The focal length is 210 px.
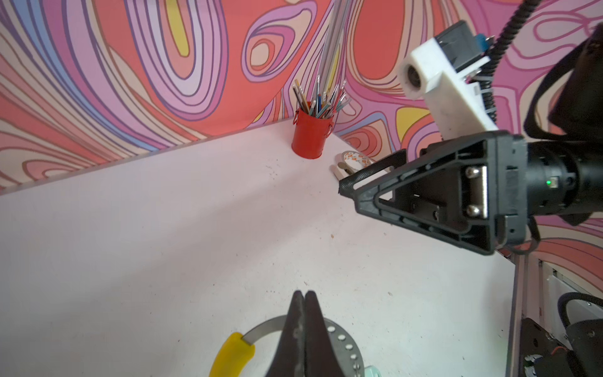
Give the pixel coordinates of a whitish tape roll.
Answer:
[352,159]

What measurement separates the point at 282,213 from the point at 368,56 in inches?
20.65

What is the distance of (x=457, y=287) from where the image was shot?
41.2 centimetres

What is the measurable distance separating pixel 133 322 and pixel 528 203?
42.1 centimetres

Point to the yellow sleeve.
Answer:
(233,352)

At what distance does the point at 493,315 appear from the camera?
1.274 ft

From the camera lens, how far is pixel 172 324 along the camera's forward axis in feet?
0.895

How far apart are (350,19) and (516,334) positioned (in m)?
0.800

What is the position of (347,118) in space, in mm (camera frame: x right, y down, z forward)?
(159, -226, 765)

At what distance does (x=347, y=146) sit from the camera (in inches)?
27.21

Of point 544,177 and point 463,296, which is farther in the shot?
point 463,296

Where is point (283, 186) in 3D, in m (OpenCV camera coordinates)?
(-0.047, 0.003, 0.494)

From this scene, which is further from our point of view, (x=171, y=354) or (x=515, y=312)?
(x=515, y=312)

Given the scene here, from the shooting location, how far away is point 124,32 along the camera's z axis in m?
0.366

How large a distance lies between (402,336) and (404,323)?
0.020 meters

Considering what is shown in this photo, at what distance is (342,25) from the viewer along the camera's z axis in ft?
2.173

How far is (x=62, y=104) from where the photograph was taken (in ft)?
1.179

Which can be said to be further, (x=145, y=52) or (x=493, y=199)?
(x=145, y=52)

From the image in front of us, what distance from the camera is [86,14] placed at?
32.6 cm
